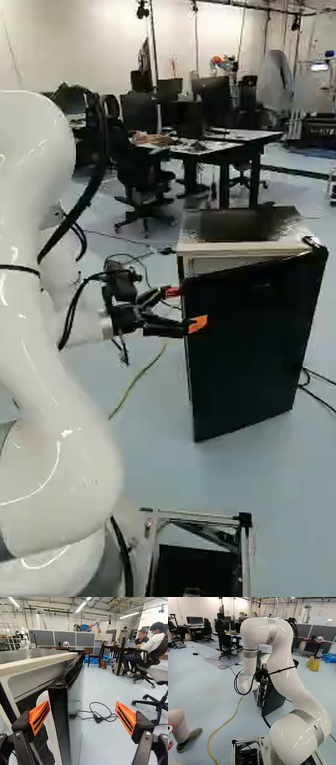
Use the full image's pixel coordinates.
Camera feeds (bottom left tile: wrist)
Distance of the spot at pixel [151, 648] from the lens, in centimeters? 171.4 centimeters
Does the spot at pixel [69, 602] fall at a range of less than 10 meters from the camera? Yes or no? yes
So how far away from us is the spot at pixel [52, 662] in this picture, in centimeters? 35.2 centimeters
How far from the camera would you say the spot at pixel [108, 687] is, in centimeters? 183.8 centimeters
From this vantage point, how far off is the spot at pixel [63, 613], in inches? 246.4 inches
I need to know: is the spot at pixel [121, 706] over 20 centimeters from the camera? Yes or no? no
